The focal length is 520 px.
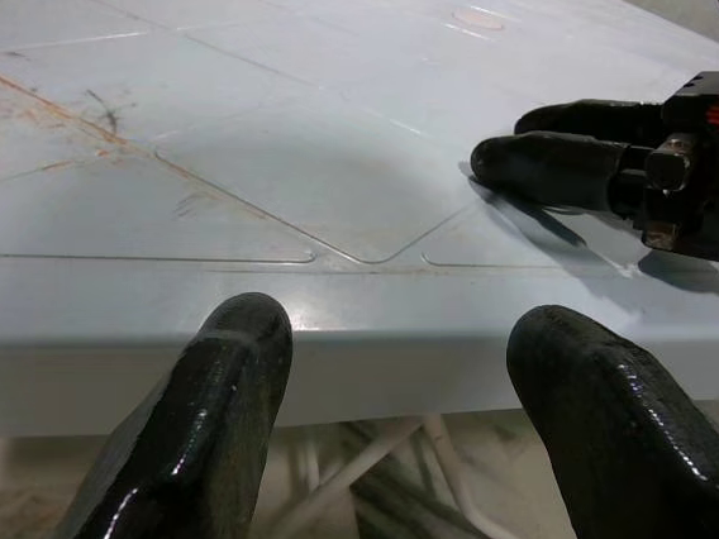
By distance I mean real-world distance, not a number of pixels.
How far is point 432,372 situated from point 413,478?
0.795 metres

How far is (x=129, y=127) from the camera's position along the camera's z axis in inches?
8.11

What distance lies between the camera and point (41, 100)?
210 mm

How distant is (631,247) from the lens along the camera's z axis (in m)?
0.201

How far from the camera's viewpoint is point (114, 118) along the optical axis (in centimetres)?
20.9

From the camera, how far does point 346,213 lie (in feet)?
0.611

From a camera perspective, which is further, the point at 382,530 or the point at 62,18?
the point at 382,530

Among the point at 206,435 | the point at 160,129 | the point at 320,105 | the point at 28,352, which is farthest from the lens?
the point at 320,105

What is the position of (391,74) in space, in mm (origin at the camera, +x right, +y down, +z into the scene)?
(20, -118, 312)

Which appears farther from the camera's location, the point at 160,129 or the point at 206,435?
the point at 160,129

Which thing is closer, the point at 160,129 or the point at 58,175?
the point at 58,175

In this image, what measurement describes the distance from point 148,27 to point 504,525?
2.863 feet

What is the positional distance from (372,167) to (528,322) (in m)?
0.131

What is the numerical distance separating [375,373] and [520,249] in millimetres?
72

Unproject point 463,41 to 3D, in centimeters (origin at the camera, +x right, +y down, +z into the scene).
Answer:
(8.2, -17.8, 40.4)

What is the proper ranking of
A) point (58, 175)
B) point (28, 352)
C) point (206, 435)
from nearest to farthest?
1. point (206, 435)
2. point (28, 352)
3. point (58, 175)

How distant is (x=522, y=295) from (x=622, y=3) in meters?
0.772

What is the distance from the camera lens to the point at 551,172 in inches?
7.95

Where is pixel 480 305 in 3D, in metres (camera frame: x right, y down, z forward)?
(0.038, 0.011, 0.159)

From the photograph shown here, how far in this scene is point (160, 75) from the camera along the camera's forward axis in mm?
251

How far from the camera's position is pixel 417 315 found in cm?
15.3

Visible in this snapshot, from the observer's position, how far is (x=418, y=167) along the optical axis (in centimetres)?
22.3

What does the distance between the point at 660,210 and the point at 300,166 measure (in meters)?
0.133
